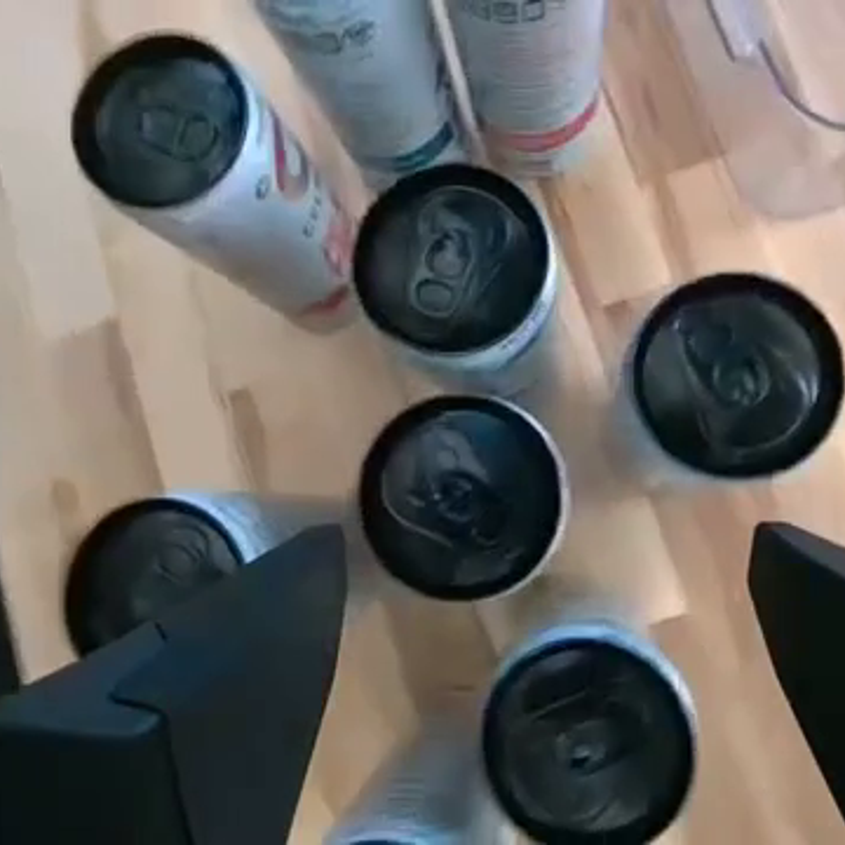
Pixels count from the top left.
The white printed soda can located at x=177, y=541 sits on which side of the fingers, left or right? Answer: left
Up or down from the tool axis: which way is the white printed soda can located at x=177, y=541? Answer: down
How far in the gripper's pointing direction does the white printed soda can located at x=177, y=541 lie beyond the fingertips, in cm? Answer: approx. 8.5 cm
